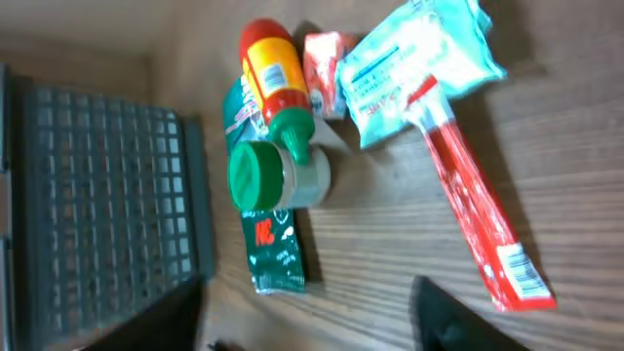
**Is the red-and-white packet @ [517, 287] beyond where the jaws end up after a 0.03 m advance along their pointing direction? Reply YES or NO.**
YES

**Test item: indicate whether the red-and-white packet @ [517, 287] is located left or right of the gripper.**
right

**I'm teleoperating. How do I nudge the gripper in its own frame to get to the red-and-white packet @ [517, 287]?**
right by 0.118 m / down by 0.061 m / forward by 0.064 m

